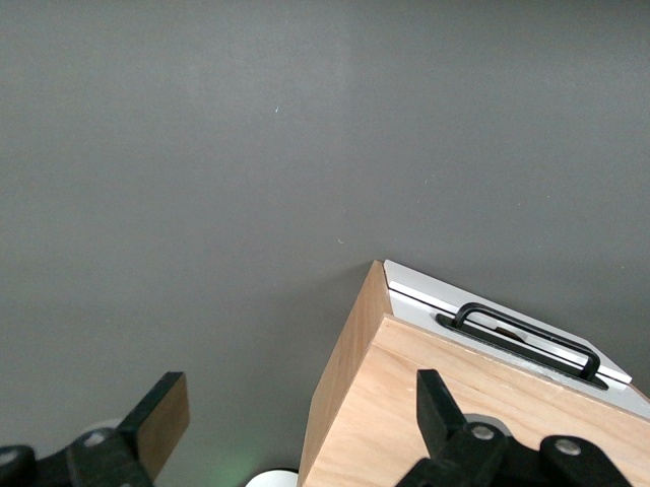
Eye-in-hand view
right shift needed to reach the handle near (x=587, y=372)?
Yep
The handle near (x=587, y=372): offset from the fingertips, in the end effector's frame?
Right by 11.6 inches, then down by 3.9 inches, then forward by 10.1 inches
